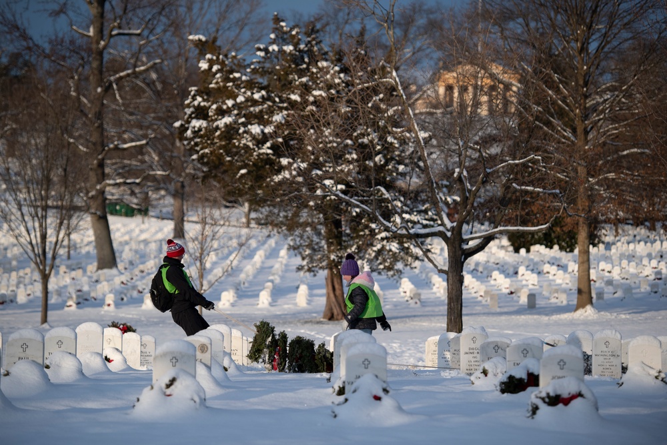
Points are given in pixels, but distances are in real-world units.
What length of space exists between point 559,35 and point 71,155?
694 inches

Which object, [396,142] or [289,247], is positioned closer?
[396,142]

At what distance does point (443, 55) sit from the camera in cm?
2784

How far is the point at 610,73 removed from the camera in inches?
1572

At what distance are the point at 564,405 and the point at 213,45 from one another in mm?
31815

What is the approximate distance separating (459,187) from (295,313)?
58.9 feet

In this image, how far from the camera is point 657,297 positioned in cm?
4459

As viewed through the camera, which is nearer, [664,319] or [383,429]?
[383,429]

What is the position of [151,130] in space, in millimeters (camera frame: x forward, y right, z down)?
(79250, -10237, -5165)

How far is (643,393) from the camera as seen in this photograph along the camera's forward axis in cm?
1434

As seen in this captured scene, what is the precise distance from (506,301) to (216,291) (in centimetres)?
1127

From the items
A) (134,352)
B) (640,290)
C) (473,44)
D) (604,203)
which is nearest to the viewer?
(134,352)

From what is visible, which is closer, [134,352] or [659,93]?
[134,352]

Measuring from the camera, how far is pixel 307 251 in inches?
1550

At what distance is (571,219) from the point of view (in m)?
37.0

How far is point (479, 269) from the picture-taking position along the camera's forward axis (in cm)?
6353

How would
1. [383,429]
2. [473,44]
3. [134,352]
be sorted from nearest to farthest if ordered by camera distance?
1. [383,429]
2. [134,352]
3. [473,44]

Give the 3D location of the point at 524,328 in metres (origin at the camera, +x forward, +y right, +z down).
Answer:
(33.56, 4.54, 2.52)

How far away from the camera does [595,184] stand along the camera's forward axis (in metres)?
36.4

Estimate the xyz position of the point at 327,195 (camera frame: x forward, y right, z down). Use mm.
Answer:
(31937, -143, -603)

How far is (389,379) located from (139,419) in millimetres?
6347

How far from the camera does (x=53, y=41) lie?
171 feet

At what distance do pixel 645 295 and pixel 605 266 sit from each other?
1095 centimetres
